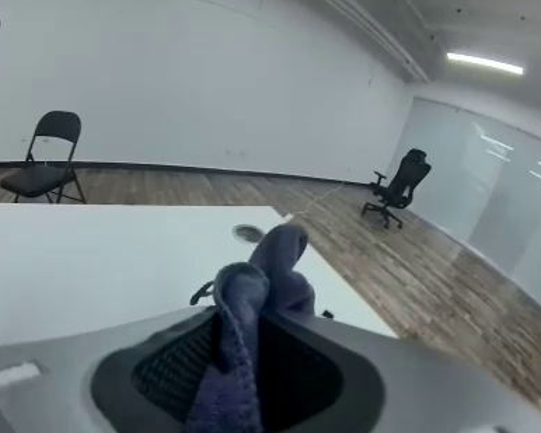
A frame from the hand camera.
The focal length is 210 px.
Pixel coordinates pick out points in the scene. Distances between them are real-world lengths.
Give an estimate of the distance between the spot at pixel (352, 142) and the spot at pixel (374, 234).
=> 2.0 meters.
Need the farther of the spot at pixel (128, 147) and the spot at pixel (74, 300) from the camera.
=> The spot at pixel (128, 147).
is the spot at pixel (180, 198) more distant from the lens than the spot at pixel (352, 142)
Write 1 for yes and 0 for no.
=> 0
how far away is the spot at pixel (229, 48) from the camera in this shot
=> 2.0 meters.
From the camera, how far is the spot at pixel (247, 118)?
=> 2.6 meters.
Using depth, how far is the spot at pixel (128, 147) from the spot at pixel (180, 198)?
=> 1.0 meters.
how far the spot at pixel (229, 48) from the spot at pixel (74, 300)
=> 2.7 meters.
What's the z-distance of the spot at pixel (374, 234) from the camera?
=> 2.4 meters.
